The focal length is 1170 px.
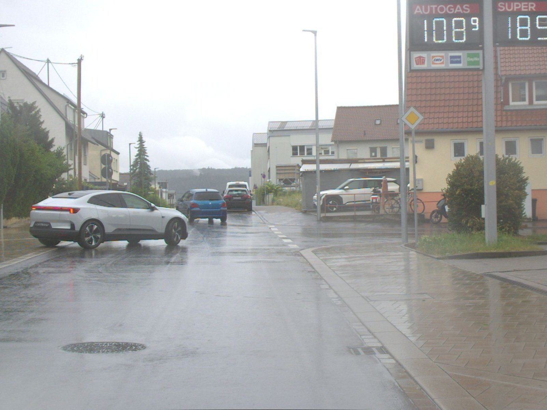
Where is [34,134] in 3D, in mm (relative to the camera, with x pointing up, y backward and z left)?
(2901, -48441, 9916)

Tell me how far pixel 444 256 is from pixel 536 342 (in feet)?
40.6

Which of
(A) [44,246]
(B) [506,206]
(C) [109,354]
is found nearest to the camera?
(C) [109,354]

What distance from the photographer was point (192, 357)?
10856mm

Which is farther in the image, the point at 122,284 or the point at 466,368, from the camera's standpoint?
the point at 122,284

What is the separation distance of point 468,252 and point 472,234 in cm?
376

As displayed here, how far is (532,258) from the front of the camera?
2349 cm

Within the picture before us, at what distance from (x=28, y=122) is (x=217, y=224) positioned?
31.3 ft

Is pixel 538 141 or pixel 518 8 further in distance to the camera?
pixel 538 141

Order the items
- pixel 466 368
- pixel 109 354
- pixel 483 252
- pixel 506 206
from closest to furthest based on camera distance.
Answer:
pixel 466 368, pixel 109 354, pixel 483 252, pixel 506 206

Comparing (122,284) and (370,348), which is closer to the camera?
(370,348)

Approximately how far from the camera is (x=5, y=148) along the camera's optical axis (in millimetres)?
44263

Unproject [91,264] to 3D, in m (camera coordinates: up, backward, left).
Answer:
(-1.57, -30.75, 4.80)

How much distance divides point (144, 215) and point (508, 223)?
9811mm

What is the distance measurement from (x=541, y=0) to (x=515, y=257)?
5802 millimetres

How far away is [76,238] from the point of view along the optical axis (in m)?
30.5

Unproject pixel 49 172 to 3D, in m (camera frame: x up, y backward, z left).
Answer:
(1.40, -50.50, 9.69)

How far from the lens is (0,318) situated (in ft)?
145

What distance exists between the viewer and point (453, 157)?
4928cm

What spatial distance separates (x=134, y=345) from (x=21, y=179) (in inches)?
1361

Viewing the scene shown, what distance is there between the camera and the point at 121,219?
103 ft

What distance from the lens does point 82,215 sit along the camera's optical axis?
30.5 m

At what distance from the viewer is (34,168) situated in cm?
4703
